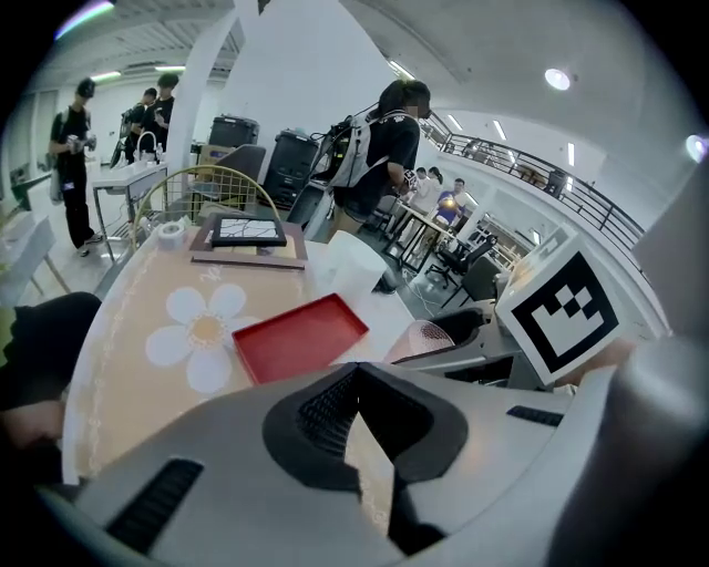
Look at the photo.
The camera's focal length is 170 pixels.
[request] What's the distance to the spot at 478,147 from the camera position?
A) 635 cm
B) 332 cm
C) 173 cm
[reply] B)
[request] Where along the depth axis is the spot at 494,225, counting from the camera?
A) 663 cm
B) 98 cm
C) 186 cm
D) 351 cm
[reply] D)
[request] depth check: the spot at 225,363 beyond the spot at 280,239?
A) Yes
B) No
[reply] B)
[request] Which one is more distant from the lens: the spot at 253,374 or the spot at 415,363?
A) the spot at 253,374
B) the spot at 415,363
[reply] A)
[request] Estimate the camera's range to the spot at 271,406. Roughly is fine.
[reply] 5 cm
